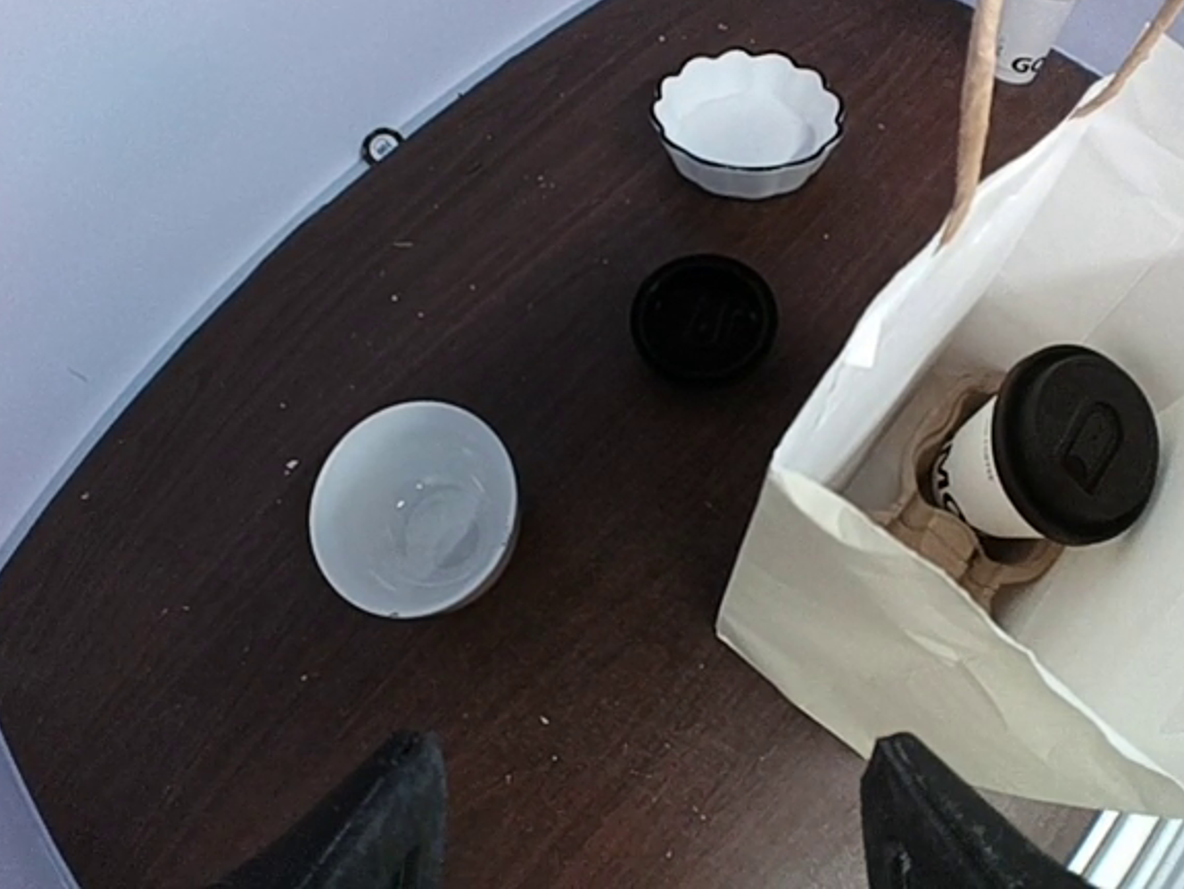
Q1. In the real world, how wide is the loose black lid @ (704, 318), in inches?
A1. ~3.6 in.

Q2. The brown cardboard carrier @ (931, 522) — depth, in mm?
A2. ~332 mm.

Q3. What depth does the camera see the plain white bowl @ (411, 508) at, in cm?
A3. ~38.1 cm.

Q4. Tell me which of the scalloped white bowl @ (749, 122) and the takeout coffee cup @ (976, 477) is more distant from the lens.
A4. The scalloped white bowl.

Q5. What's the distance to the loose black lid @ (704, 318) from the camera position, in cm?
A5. ~43.1 cm.

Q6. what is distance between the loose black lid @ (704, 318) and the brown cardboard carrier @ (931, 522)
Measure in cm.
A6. ~18.7 cm.

